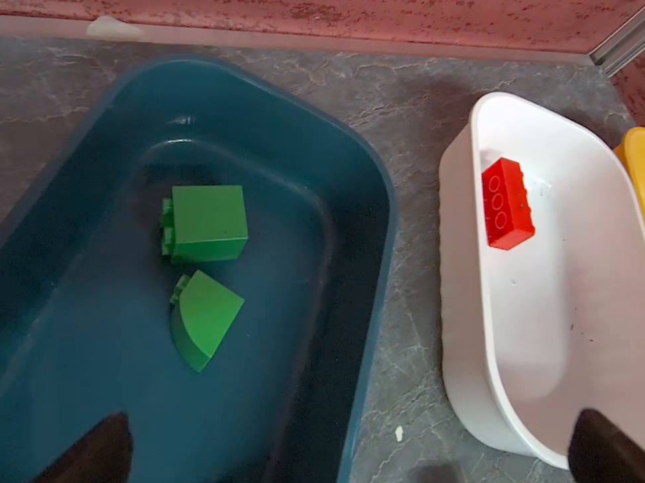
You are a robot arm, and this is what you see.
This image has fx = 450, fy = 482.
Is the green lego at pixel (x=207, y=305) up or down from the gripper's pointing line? down
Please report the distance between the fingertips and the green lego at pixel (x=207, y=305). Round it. 15 centimetres
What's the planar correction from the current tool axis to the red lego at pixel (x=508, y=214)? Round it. right 13 centimetres, down 9 centimetres
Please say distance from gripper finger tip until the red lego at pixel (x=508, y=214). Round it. 28 centimetres
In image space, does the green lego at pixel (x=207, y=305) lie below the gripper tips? no
